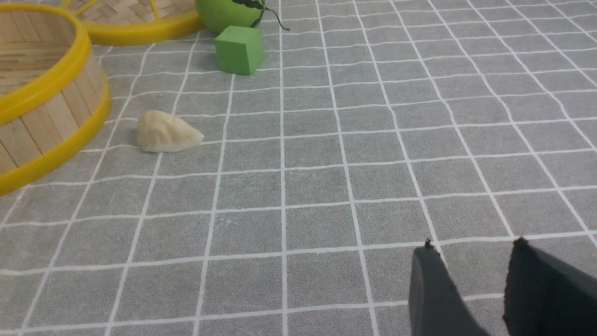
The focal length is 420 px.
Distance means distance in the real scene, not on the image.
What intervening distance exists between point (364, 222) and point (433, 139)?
11.1cm

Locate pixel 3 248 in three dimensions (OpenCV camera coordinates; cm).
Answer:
(-20.0, 4.7, 27.9)

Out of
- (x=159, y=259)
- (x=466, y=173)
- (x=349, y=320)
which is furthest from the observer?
(x=466, y=173)

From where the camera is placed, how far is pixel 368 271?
0.257 m

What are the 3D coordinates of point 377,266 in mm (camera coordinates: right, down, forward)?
(43, 56, 259)

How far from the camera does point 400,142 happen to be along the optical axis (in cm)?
34.8

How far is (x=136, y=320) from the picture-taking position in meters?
0.239

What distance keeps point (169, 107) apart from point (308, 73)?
14.2 cm

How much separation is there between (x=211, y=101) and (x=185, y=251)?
177 mm

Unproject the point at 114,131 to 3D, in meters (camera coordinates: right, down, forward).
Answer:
(-0.168, -0.038, 0.370)

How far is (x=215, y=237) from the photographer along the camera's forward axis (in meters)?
0.280

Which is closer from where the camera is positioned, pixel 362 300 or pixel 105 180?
pixel 362 300

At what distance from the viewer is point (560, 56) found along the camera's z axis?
444 millimetres

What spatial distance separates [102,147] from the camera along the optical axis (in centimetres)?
35.5

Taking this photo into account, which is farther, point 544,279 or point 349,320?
point 349,320

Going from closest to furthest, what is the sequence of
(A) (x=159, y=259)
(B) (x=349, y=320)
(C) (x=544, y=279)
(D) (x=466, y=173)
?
(C) (x=544, y=279)
(B) (x=349, y=320)
(A) (x=159, y=259)
(D) (x=466, y=173)

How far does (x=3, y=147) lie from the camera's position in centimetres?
30.1

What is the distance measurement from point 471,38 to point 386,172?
255 mm

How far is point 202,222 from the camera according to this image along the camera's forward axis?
11.41 inches

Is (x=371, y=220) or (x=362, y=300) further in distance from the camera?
(x=371, y=220)

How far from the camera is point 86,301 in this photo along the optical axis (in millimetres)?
249

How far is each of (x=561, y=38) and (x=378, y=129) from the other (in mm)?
275

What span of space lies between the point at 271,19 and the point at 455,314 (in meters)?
0.506
